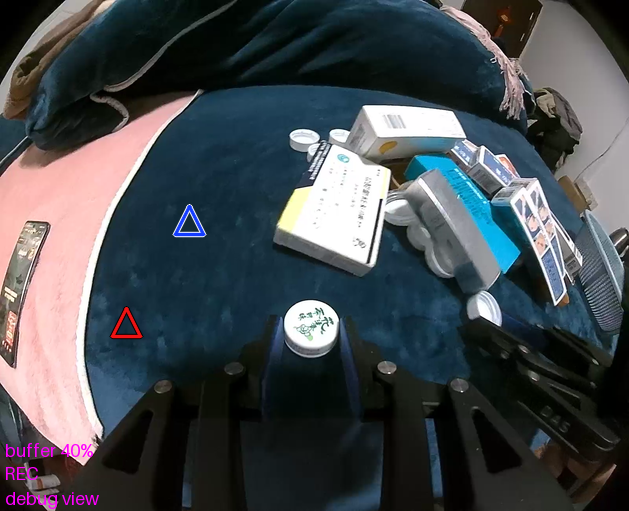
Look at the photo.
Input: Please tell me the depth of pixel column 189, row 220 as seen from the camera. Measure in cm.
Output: 18.1 cm
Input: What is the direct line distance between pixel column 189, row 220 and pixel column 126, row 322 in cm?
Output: 9.7 cm
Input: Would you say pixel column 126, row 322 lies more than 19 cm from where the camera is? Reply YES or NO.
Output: NO
